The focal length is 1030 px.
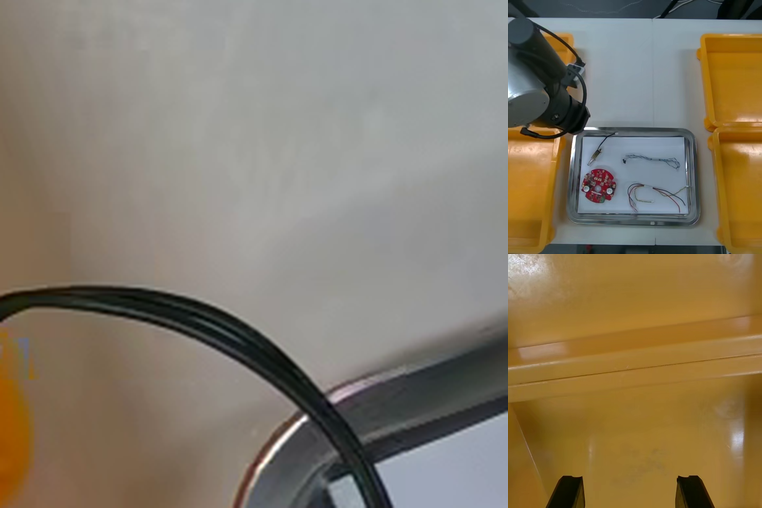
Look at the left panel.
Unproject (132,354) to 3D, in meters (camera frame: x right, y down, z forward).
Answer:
(-0.026, 0.022, 0.222)

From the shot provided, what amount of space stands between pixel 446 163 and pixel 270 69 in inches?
1.59

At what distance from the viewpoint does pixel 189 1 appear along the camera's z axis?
0.209m

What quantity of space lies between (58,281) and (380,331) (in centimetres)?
6.9

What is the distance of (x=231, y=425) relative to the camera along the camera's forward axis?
0.733 feet

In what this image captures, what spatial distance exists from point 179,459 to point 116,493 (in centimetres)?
1.6

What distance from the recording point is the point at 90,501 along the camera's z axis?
228 mm

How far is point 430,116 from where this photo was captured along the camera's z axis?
0.211 metres

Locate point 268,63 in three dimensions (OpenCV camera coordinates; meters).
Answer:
(0.003, -0.037, 0.210)

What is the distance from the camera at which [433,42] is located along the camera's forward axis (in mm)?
208

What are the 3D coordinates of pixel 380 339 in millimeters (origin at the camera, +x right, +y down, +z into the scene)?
(27, 18, 219)

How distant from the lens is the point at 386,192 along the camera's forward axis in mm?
214

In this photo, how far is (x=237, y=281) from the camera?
0.715 ft

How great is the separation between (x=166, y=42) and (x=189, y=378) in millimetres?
69

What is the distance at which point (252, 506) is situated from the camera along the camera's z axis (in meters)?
0.194

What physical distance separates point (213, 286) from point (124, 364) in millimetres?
26

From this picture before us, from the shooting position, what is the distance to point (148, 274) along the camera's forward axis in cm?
21.9
